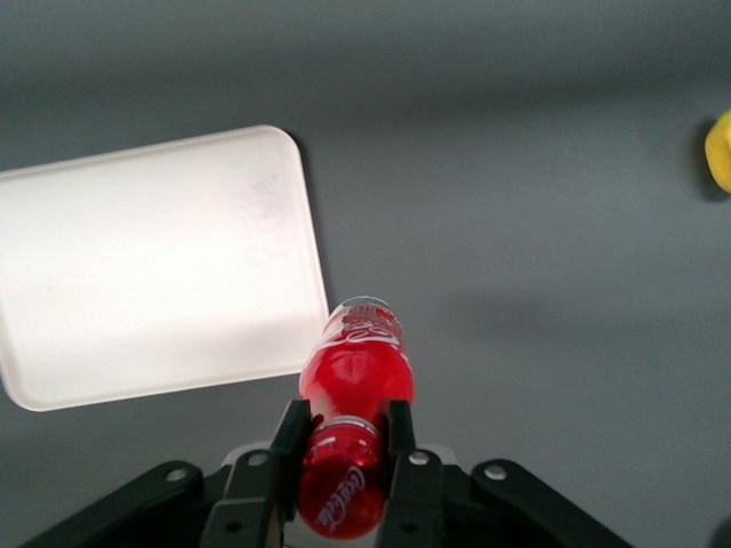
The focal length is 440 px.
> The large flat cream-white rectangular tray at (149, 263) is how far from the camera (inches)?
Roughly 18.9 inches from the viewpoint.
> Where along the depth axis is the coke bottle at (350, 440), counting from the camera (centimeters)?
13.0 centimeters.
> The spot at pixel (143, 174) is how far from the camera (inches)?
Maybe 18.4 inches.
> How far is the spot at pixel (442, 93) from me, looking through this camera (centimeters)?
Around 45.7 centimeters.
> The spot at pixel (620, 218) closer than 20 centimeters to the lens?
Nope.
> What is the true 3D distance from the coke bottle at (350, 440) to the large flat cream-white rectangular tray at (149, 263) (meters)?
Just about 0.427 meters.
